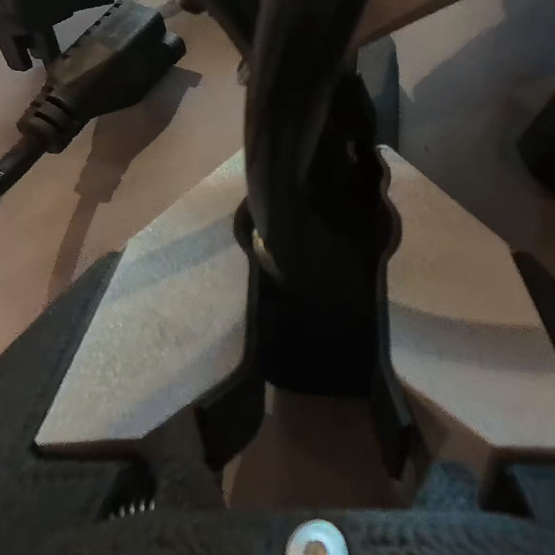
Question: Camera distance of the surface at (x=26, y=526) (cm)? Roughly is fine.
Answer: Roughly 6 cm.

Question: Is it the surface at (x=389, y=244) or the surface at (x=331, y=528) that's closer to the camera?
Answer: Closer: the surface at (x=331, y=528)

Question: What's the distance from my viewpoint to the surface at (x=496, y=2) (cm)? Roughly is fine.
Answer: 18 cm, roughly.

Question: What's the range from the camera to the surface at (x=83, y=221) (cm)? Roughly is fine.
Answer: 20 cm from the camera.

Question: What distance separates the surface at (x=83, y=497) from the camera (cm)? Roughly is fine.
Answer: Looks like 7 cm.

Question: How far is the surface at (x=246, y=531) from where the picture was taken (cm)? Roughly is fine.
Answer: That's 6 cm.

